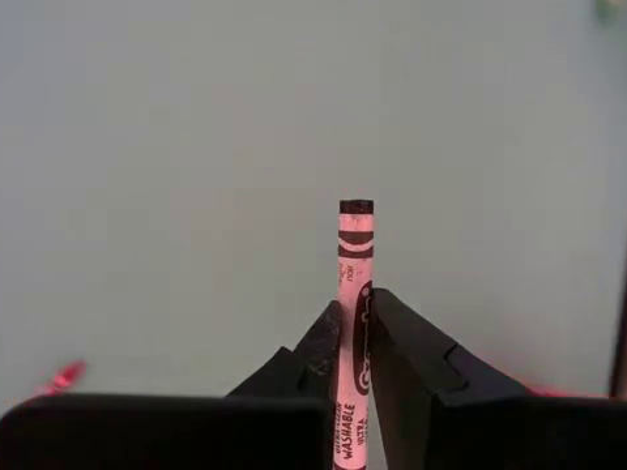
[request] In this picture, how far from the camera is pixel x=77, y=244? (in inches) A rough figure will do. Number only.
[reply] 10
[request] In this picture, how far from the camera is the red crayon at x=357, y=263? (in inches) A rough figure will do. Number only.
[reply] 4
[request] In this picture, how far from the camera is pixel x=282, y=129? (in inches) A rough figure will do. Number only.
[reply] 11
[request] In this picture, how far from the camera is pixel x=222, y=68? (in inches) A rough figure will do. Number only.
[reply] 11
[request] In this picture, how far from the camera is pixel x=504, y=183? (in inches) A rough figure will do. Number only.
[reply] 11
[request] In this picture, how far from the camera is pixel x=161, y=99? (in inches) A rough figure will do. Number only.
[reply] 10
